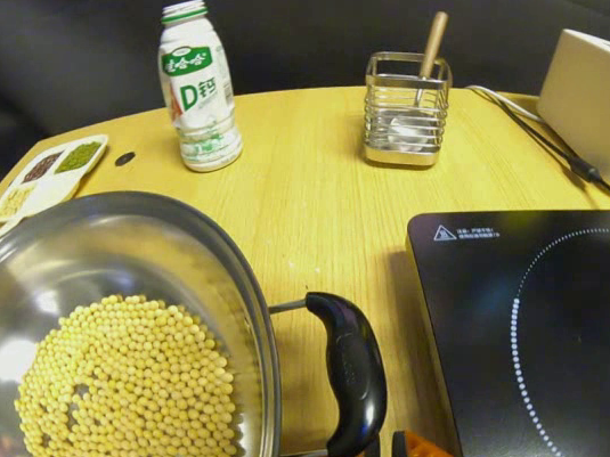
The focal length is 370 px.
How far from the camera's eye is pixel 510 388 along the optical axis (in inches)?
4.86

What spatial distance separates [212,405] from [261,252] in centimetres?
13.8

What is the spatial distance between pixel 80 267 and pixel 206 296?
0.112 meters

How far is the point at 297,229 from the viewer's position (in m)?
0.293

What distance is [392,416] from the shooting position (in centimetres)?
16.8

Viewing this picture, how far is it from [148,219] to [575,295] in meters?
0.253

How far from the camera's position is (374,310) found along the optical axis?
22.5 cm

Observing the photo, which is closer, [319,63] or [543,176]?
[543,176]

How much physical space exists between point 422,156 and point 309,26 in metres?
0.352

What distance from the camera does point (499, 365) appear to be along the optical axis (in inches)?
5.22

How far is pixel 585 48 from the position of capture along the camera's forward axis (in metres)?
0.271

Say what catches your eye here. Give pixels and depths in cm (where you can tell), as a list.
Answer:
- white drink bottle (198, 87): 30.1 cm
- wooden table (324, 196): 32.0 cm
- small divided dish (50, 176)
- spoon (405, 124): 31.6 cm

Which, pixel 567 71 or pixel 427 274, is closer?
pixel 427 274

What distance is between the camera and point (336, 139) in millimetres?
394

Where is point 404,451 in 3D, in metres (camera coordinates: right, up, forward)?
(0.031, -0.088, 0.101)

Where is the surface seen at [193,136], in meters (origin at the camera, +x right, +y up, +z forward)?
(-0.111, 0.103, 0.336)

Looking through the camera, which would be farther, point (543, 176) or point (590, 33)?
point (590, 33)

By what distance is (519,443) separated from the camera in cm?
10.3
